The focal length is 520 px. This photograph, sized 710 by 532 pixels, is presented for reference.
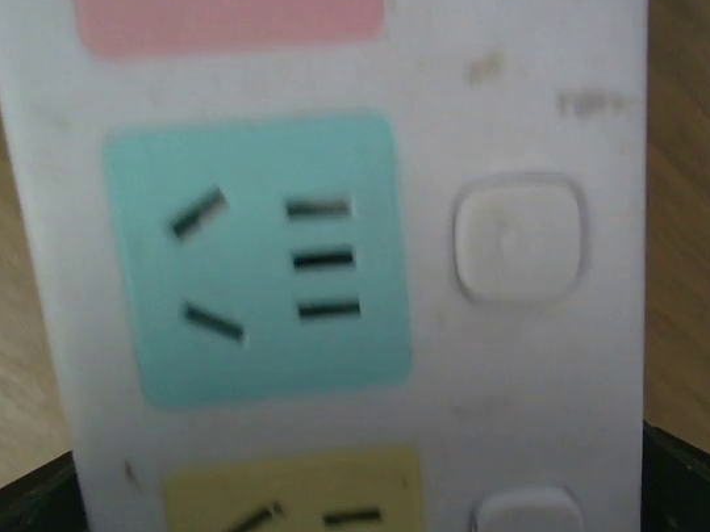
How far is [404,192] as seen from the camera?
6.1 centimetres

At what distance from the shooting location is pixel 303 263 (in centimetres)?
6.2

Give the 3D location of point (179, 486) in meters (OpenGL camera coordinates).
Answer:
(-0.022, -0.028, -0.066)

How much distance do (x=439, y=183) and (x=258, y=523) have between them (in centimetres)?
4.9

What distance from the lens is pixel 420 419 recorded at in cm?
6.5

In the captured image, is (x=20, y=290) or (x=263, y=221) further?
(x=20, y=290)

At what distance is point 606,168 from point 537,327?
0.021 m

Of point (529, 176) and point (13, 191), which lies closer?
point (529, 176)

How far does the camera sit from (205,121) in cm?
6.0

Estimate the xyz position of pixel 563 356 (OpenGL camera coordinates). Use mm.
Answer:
(27, -12, -64)

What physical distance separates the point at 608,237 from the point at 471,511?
0.040 m

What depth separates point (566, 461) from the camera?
6.6 centimetres

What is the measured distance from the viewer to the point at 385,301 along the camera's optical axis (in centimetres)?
6.2

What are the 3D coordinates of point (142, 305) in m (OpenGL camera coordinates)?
(-0.025, -0.005, -0.063)

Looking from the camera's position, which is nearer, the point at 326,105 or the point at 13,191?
the point at 326,105

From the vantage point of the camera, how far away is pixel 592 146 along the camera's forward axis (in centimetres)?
6.0

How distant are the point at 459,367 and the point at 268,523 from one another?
3.2 centimetres

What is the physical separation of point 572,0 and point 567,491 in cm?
6.2

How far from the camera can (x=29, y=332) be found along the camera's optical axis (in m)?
0.096

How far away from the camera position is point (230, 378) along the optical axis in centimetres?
6.4
